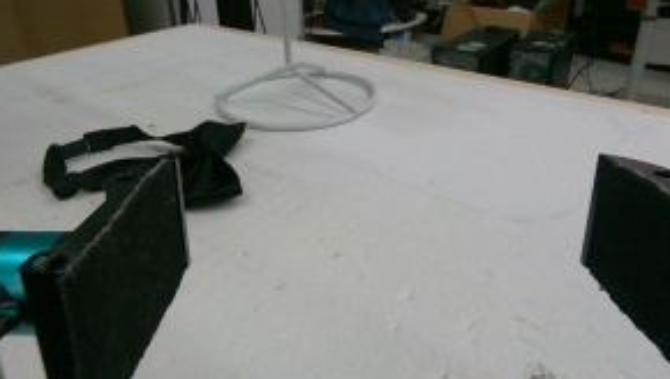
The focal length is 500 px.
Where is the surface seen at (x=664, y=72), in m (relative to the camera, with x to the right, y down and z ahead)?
(1.577, -0.560, 2.370)

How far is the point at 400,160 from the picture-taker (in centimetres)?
32.6

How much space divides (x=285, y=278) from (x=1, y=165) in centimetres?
24.3

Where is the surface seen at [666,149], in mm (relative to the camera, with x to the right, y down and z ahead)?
(215, -26, 323)

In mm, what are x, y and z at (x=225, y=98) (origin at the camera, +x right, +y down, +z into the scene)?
(-95, -79, 431)

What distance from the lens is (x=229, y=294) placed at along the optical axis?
22.3 cm

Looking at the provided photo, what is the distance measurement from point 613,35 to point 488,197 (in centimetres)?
275.3

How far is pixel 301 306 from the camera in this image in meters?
0.215

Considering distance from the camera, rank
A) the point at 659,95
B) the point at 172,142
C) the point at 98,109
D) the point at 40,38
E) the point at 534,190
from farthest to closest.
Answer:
the point at 659,95 → the point at 40,38 → the point at 98,109 → the point at 172,142 → the point at 534,190

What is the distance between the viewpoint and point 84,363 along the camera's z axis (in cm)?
6.8

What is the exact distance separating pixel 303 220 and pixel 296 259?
0.112 ft

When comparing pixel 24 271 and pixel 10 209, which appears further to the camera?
pixel 10 209

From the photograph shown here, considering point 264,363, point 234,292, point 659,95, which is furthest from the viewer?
point 659,95

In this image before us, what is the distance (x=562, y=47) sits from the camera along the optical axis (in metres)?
1.708

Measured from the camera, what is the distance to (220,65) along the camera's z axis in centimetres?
53.5

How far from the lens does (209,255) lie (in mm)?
247

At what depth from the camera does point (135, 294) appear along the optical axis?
0.082 m

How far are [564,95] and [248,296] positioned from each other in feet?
1.064

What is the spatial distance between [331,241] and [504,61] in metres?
1.637

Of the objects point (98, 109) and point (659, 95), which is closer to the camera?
point (98, 109)

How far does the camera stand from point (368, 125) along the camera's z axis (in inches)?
14.89

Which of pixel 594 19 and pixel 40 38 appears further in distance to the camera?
pixel 594 19
